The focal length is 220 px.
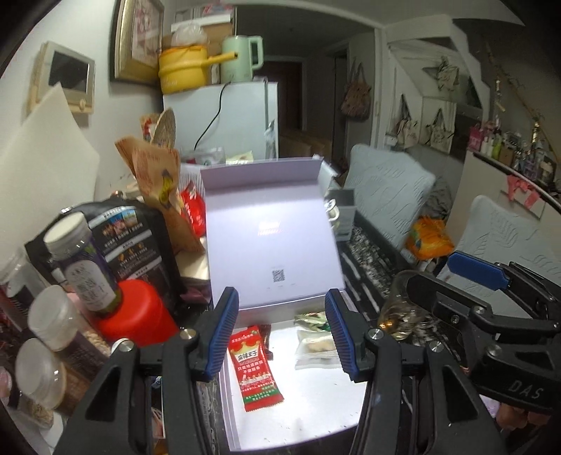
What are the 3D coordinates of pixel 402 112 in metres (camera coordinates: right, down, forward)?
(1.179, -1.190, 1.554)

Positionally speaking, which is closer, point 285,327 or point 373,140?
point 285,327

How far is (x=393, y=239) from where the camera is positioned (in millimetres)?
667

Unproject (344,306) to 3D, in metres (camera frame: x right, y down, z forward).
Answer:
(0.032, 0.035, 0.099)

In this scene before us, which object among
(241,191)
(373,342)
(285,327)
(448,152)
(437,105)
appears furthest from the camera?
(448,152)

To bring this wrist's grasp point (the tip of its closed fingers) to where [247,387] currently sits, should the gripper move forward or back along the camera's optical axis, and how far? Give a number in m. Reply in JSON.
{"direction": "forward", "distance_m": 0.122}

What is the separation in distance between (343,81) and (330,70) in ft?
1.285

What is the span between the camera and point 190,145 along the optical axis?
33.00 inches

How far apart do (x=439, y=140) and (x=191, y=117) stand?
2426mm

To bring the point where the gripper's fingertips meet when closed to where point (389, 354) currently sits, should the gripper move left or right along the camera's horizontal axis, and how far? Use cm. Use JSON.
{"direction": "right", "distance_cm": 4.0}

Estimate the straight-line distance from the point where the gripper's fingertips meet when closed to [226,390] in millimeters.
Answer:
217

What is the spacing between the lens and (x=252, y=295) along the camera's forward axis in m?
0.333

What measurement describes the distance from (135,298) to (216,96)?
85.9 centimetres

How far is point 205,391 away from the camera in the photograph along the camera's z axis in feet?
0.829

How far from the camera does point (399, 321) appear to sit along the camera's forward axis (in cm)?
28.7

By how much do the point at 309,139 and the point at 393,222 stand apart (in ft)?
2.515

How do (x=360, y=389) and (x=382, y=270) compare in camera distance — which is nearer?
(x=360, y=389)

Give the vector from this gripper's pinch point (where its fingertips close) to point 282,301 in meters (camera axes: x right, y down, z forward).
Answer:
(0.006, 0.071, 0.206)

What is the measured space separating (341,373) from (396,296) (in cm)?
14.7

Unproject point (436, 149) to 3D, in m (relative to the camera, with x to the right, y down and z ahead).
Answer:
(1.635, -0.902, 1.653)

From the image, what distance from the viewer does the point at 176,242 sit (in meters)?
0.368

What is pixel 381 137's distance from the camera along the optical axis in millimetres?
1665

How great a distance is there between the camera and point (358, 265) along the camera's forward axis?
1.613 feet

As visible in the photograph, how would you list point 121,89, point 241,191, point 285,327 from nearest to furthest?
point 285,327
point 241,191
point 121,89

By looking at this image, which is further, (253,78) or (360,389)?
(253,78)

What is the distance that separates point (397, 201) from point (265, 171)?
0.519 m

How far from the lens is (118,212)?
24.5 centimetres
